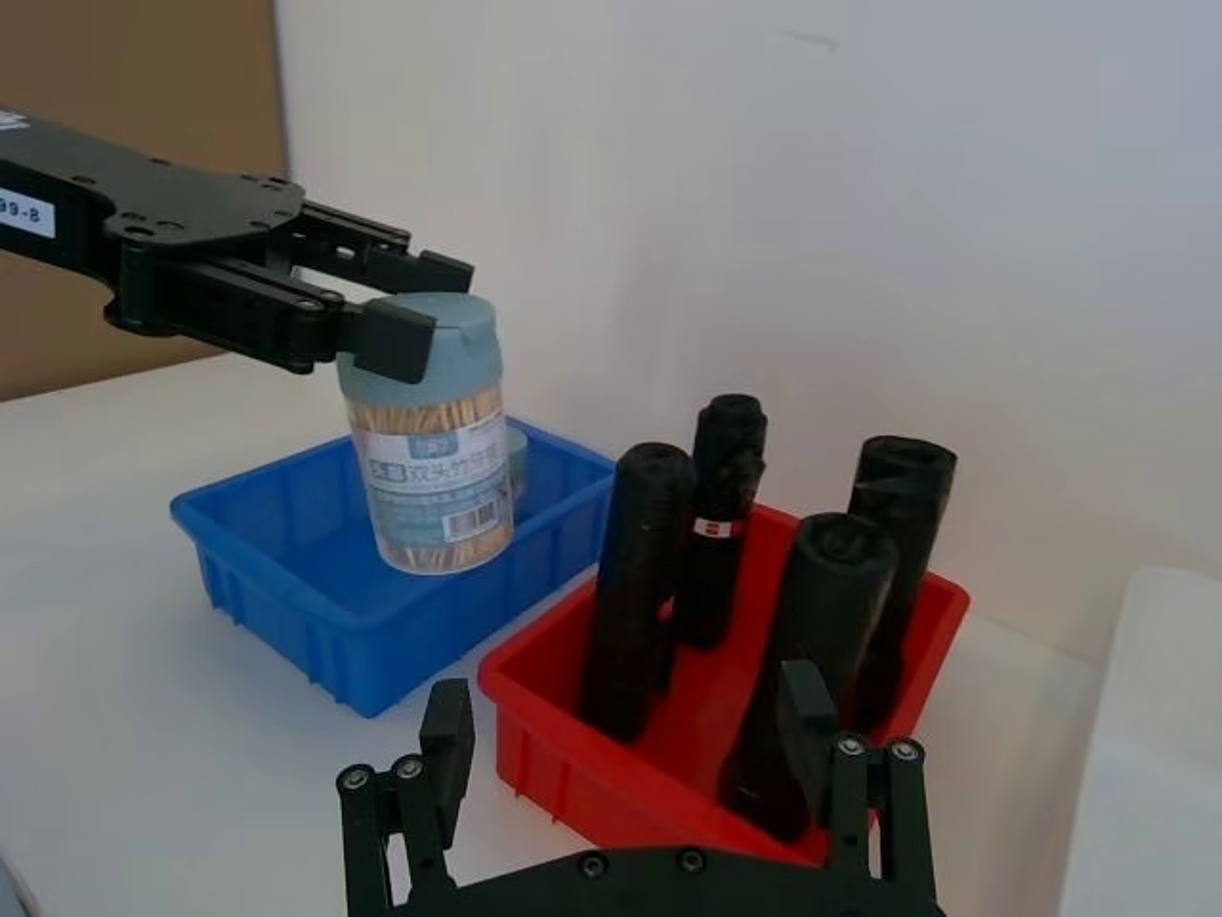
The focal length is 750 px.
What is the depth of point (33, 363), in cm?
70.0
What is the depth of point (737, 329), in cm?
57.9
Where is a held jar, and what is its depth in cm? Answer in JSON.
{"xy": [432, 476], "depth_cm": 22.4}
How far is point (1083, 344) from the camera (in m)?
0.444
